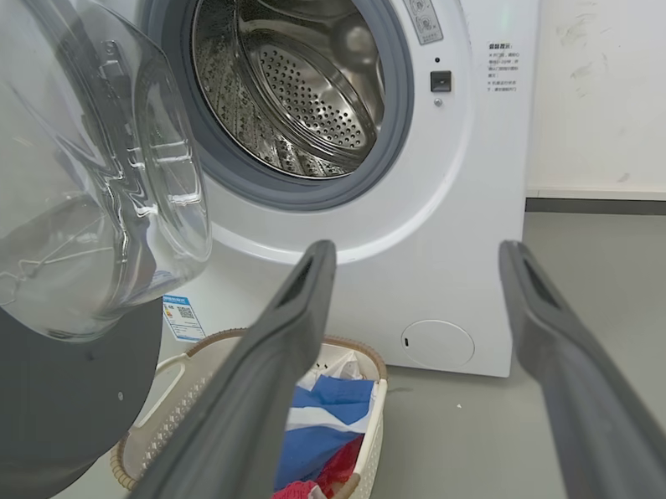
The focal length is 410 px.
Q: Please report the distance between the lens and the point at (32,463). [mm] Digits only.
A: 254
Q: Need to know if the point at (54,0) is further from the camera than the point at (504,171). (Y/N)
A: N
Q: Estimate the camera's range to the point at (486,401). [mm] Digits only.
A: 638
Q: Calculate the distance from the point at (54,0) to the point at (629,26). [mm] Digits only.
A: 984
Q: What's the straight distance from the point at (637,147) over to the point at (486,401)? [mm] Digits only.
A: 733
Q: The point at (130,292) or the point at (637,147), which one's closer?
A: point at (130,292)
